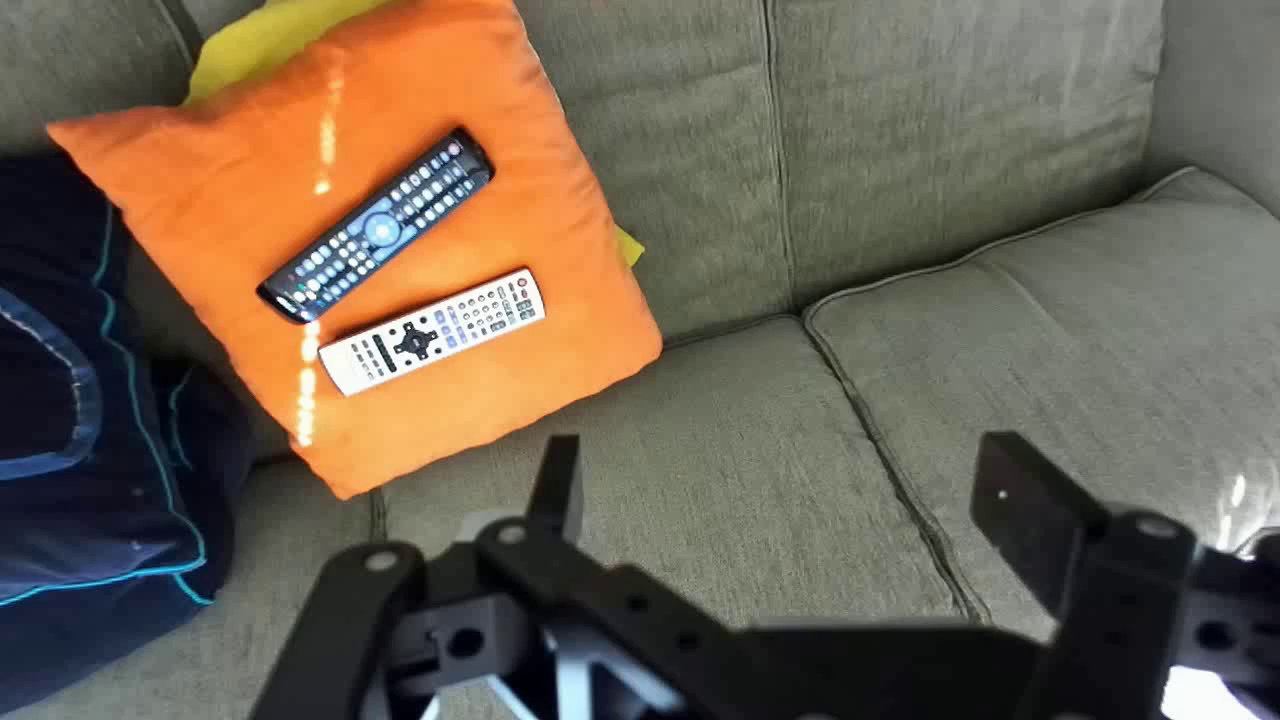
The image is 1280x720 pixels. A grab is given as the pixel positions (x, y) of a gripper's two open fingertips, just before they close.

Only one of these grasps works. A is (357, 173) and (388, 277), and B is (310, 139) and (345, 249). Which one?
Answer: A

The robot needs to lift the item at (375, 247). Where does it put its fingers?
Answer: [[346, 193], [406, 255]]

